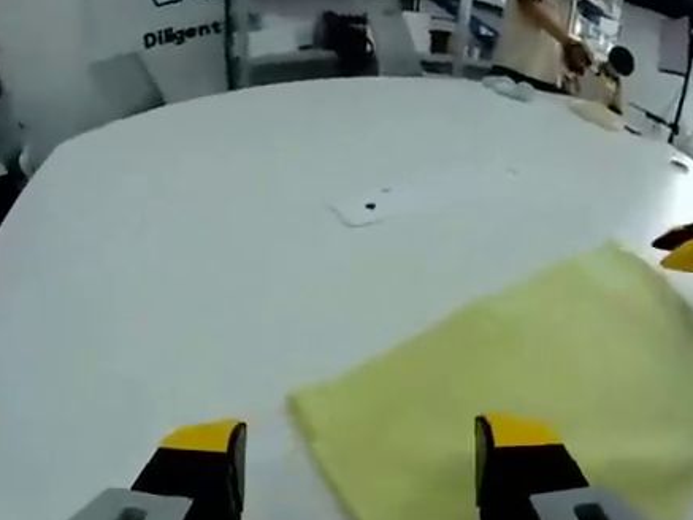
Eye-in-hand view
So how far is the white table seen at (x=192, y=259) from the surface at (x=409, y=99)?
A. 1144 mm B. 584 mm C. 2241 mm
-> B
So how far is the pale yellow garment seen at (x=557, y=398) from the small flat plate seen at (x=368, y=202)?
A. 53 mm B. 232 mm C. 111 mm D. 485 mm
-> B
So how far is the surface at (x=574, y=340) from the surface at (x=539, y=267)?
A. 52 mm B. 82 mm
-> B
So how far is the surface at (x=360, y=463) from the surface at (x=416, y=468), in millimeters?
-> 27 mm
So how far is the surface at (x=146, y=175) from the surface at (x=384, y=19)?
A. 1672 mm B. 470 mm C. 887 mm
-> A
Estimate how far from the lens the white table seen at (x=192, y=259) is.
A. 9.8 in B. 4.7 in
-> A
